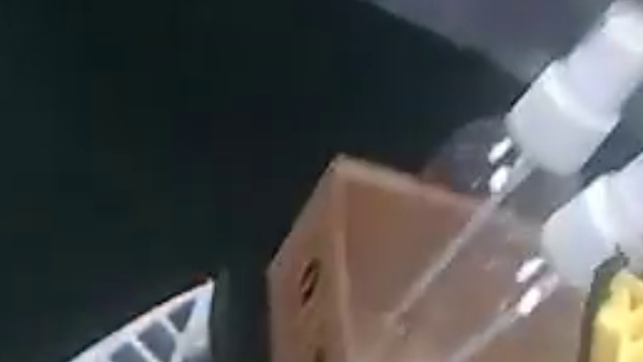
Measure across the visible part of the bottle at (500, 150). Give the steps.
Physical size ≈ 2.5 cm
Endpoints: (477, 123), (540, 194)
Size in the image = √((540 - 477)² + (194 - 123)²) = 95 px
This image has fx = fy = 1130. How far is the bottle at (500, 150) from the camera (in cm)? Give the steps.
Distance = focal length · physical size / size in the image = 1130 · 2.5 / 95 = 29.7 cm
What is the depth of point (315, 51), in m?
0.468
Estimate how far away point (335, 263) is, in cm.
30.2
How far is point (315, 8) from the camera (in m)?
0.493
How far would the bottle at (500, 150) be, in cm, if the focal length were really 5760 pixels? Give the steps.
Distance = focal length · physical size / size in the image = 5760 · 2.5 / 95 = 151.6 cm
